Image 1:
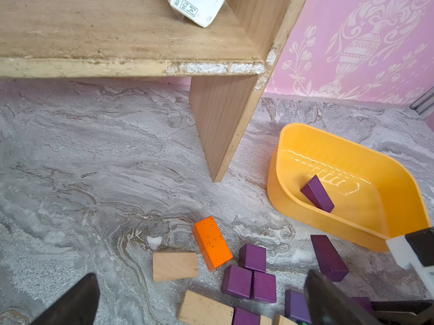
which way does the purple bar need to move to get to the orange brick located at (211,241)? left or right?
Left.

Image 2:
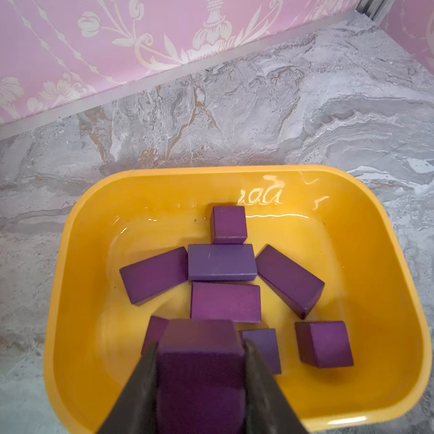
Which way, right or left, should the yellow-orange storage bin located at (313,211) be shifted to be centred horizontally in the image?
Left.

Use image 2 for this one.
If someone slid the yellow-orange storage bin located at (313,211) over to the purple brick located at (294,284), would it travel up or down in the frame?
Down.

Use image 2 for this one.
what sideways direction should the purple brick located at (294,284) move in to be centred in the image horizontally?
Left.

